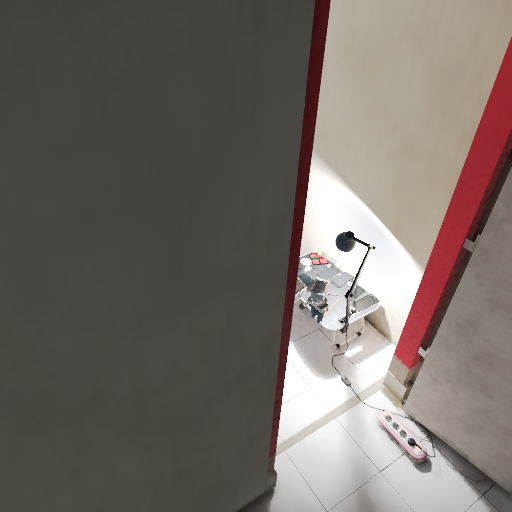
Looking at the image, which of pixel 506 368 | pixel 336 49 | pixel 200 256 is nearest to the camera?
pixel 200 256

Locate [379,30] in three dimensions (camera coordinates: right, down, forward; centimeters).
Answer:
(54.6, -99.8, 187.2)

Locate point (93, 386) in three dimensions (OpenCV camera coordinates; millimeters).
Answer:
(-340, 273, 885)

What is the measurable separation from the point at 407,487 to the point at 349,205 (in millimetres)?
1431

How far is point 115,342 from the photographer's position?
849mm

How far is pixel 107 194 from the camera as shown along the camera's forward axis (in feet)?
2.174

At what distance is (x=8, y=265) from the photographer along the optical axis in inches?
25.15

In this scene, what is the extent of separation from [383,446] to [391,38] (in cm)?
186.5

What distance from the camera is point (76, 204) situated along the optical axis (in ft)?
2.113

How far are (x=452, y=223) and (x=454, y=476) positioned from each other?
3.890 ft

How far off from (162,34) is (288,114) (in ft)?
0.892

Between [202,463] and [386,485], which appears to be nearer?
[202,463]

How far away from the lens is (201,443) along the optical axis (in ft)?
4.195

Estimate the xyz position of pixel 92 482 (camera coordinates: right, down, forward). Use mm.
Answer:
(-417, 577, 1078)

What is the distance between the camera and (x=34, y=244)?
643mm

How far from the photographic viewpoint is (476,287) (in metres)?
1.570

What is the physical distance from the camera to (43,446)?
2.964 feet

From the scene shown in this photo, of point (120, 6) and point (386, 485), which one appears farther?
point (386, 485)

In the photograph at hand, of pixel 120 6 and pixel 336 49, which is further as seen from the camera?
pixel 336 49

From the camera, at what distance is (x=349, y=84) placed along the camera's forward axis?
6.951 feet

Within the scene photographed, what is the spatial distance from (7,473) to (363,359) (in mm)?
1911

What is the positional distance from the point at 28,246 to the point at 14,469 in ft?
1.824

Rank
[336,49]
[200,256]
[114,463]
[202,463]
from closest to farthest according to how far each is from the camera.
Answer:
1. [200,256]
2. [114,463]
3. [202,463]
4. [336,49]
